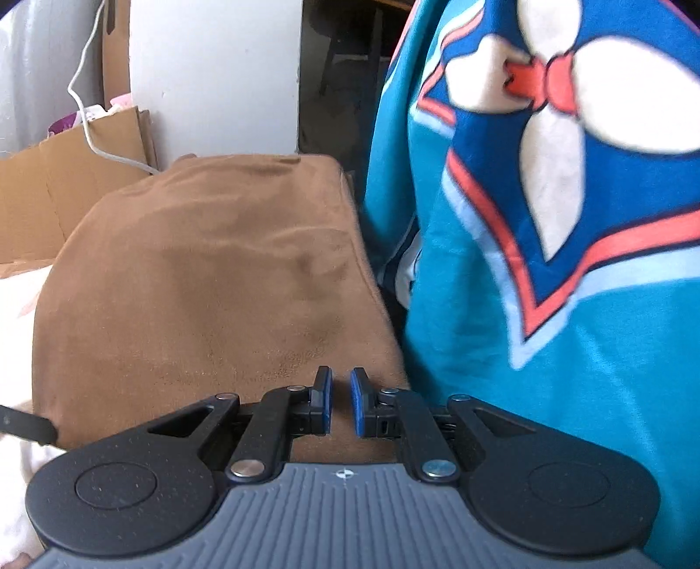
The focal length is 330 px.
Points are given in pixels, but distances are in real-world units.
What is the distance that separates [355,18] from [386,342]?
49.6 cm

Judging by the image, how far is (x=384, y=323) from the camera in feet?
0.628

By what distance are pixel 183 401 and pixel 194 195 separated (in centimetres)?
18.2

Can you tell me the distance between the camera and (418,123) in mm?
159

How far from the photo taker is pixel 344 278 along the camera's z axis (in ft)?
0.687

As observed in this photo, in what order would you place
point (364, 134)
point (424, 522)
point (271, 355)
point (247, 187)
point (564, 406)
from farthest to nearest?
1. point (364, 134)
2. point (247, 187)
3. point (271, 355)
4. point (564, 406)
5. point (424, 522)

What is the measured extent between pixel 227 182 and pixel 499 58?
0.248m

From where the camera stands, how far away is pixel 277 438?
65mm

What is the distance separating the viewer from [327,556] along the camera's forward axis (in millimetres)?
36

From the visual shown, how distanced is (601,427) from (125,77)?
859 mm

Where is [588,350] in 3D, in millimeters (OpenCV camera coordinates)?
(75, 17, 81)

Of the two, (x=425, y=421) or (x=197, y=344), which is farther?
(x=197, y=344)

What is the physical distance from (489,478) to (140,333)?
0.601 ft

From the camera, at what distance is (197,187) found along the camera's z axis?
26.0 centimetres

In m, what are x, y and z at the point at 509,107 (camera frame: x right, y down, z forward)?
(0.060, -0.071, 0.095)

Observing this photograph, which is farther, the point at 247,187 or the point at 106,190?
the point at 106,190

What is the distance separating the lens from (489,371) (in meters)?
0.151

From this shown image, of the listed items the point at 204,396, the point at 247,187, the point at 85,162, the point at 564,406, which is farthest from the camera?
the point at 85,162

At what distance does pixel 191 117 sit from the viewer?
334mm

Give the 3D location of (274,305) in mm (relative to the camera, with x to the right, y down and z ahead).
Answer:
(-43, 5, 190)

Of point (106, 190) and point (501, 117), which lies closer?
point (501, 117)

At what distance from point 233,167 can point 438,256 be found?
240 millimetres

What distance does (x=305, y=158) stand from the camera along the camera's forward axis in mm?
312
